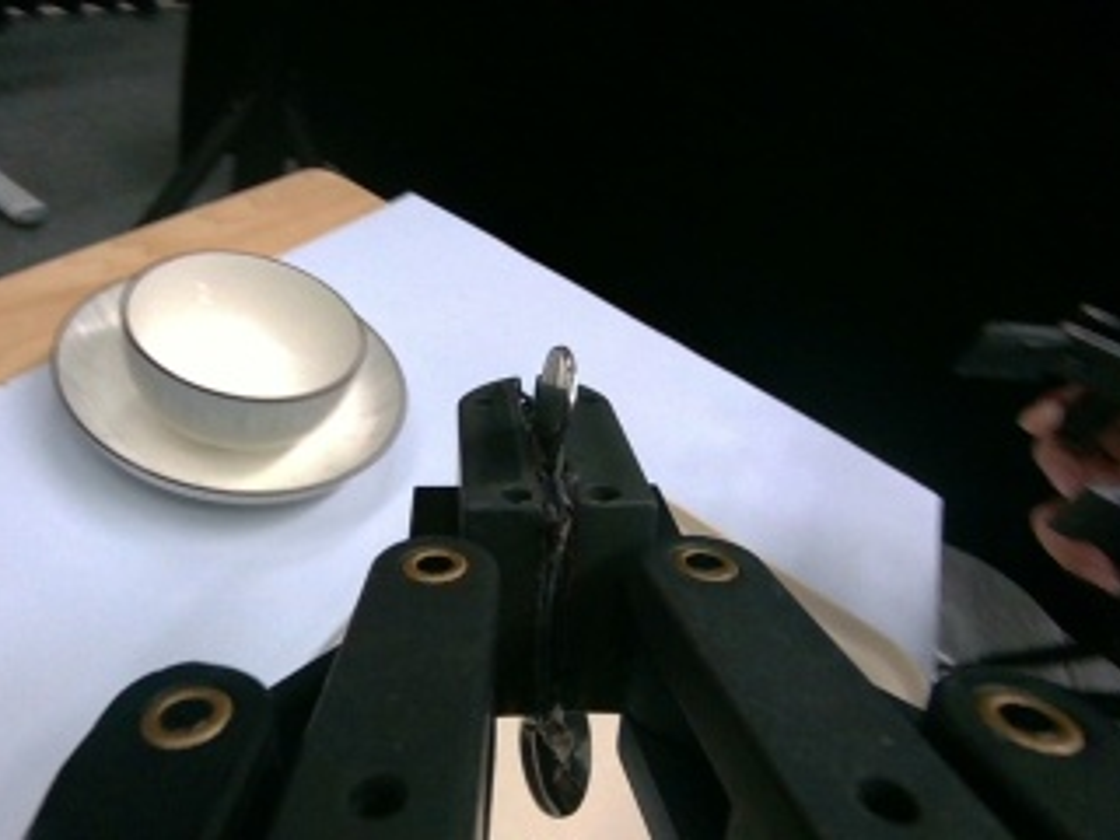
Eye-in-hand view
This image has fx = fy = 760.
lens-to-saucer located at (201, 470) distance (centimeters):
36.3
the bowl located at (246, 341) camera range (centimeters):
40.8
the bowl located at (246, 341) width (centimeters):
11.1
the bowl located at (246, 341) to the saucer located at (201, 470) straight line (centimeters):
8.1
